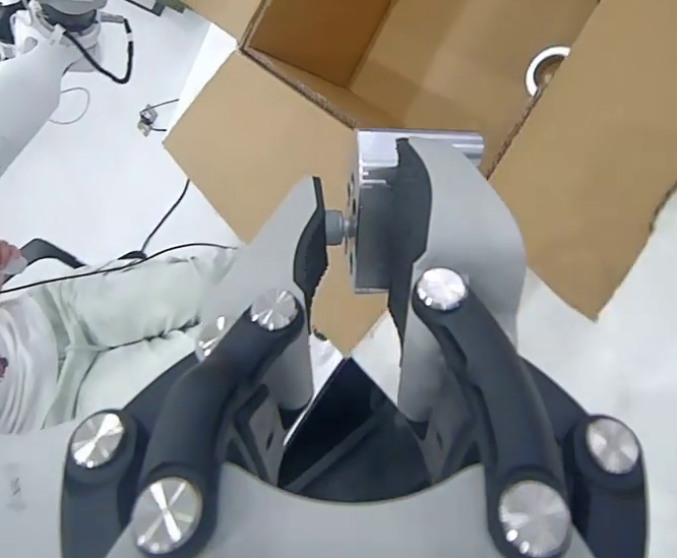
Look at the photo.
<question>I want to know how far the point at (381, 66) is from the camera.</question>
<answer>In this image, the depth of the point at (381, 66) is roughly 52.5 centimetres.</answer>
<question>For this image, determine the depth of the point at (80, 225).</question>
<answer>From the viewpoint of this photo, the point at (80, 225) is 232.3 centimetres away.</answer>
<question>Report the point-to-point distance between the point at (381, 66) and the point at (474, 198).</question>
<answer>The Euclidean distance from the point at (381, 66) to the point at (474, 198) measures 48.5 centimetres.</answer>
<question>So how far is the point at (257, 109) from the point at (102, 475)?</question>
<answer>A string stretched from the point at (257, 109) to the point at (102, 475) would measure 38.5 centimetres.</answer>
<question>How far is the point at (474, 198) from me, looking through this camera?</question>
<answer>The depth of the point at (474, 198) is 9.7 centimetres.</answer>
<question>I need to know: is the point at (102, 475) nearer the camera than the point at (231, 321) is? Answer yes or no.</question>
<answer>Yes.</answer>
<question>how far away is the point at (262, 327) from the point at (231, 321)</question>
<answer>Taking depth into account, the point at (231, 321) and the point at (262, 327) are 0.9 centimetres apart.</answer>
<question>how far away is the point at (257, 109) from the camera in this shot</question>
<answer>The picture puts the point at (257, 109) at a depth of 41.2 centimetres.</answer>
